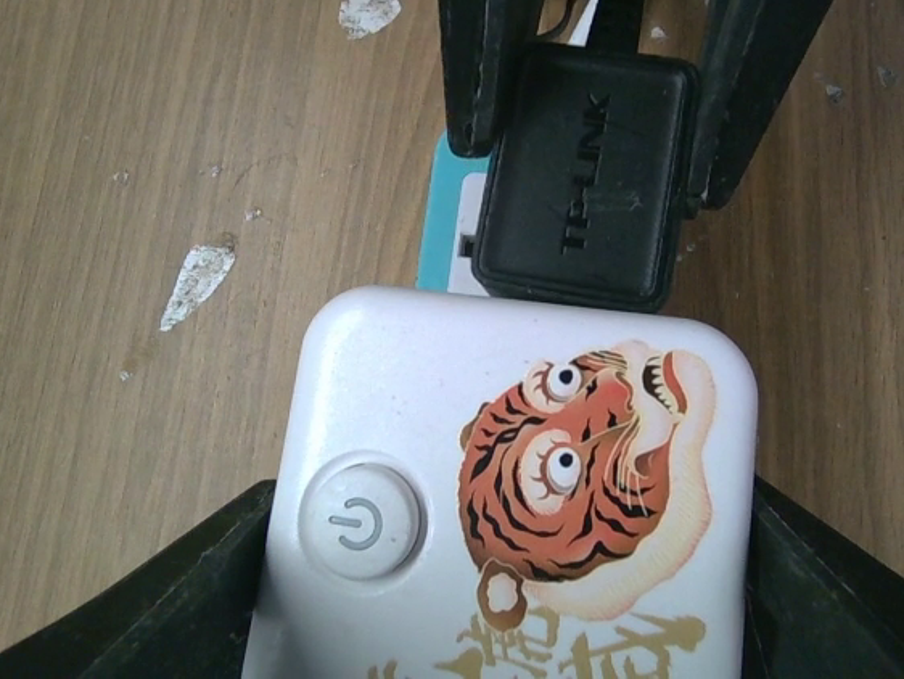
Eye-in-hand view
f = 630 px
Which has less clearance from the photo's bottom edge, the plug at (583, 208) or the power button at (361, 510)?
The power button.
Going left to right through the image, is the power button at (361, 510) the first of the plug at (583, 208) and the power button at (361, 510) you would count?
Yes.
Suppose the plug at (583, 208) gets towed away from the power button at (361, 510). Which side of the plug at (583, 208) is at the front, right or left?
Right.
